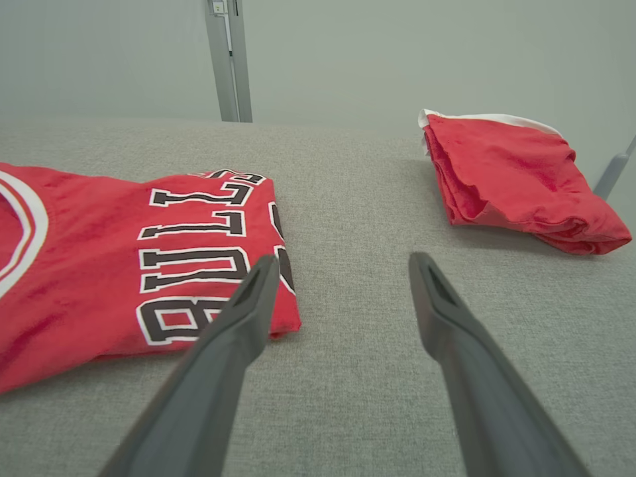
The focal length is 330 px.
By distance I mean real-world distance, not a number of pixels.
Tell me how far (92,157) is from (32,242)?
0.617 ft

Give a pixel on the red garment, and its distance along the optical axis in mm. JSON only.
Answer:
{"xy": [511, 179], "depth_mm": 274}

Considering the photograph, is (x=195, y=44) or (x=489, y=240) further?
(x=195, y=44)

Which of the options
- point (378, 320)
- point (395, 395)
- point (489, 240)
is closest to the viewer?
point (395, 395)

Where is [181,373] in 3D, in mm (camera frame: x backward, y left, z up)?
(-67, 28, -28)

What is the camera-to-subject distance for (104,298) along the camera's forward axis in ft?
0.587

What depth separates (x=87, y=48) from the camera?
70.6cm

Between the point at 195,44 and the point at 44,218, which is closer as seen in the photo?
the point at 44,218

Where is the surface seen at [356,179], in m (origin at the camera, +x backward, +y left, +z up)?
(-0.333, -0.039, 0.059)

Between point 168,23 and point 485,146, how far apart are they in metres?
0.693

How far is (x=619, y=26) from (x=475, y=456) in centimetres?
93.7

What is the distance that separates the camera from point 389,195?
313 mm

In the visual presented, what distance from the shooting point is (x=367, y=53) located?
69.3cm

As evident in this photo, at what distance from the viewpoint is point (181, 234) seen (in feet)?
0.667

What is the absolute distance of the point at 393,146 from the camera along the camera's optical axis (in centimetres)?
41.4

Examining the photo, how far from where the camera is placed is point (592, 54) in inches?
25.65

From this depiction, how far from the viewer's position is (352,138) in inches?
16.94

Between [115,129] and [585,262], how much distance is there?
0.526 metres
